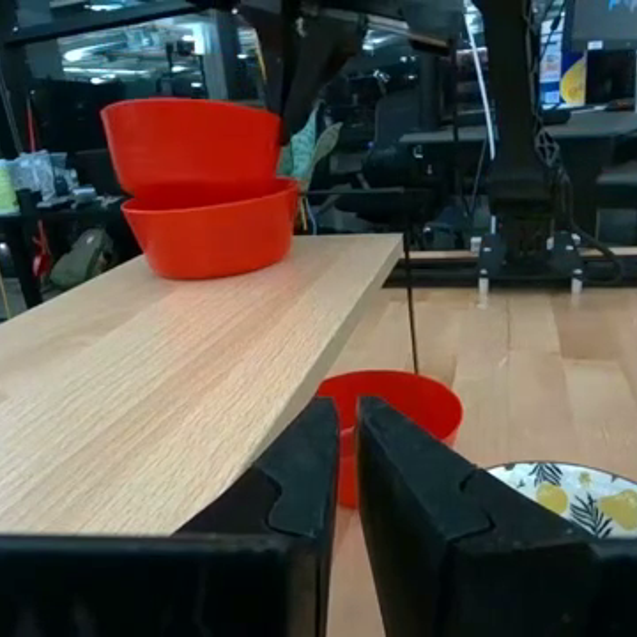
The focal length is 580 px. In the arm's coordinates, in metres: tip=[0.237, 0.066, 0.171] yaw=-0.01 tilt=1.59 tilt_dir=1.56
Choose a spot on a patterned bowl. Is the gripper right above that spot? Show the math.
Patterned bowl: at (611, 505)
Where the gripper would land: (360, 607)
Error right in the picture ~ 0.138 m
Error up in the picture ~ 0.145 m
Picture right, in the arm's axes = (cos(yaw), sin(yaw)) = (cos(-0.01), sin(-0.01)) = (1.000, -0.010)
Picture up, in the arm's axes = (-sin(yaw), cos(yaw)) = (0.010, 1.000)
Move = error right * picture right + error up * picture up = 0.138 * (1.000, -0.010) + 0.145 * (0.010, 1.000) = (0.139, 0.144) m
Goal = tip + move = (0.237, 0.066) + (0.139, 0.144) = (0.376, 0.210) m
Distance to move = sqrt(0.139**2 + 0.144**2) = 0.200 m
Lined up (within 0.02 m)? 0.200 >= 0.02, so no
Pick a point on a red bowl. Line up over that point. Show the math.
Red bowl: at (222, 239)
Where the gripper would land: (360, 607)
Error right in the picture ~ -0.058 m
Error up in the picture ~ 0.258 m
Picture right, in the arm's axes = (cos(yaw), sin(yaw)) = (cos(-0.01), sin(-0.01)) = (1.000, -0.010)
Picture up, in the arm's axes = (-sin(yaw), cos(yaw)) = (0.010, 1.000)
Move = error right * picture right + error up * picture up = -0.058 * (1.000, -0.010) + 0.258 * (0.010, 1.000) = (-0.055, 0.259) m
Goal = tip + move = (0.237, 0.066) + (-0.055, 0.259) = (0.182, 0.325) m
Distance to move = sqrt((-0.055)**2 + 0.259**2) = 0.265 m
Lined up to begin with (within 0.02 m)? 0.265 >= 0.02, so no
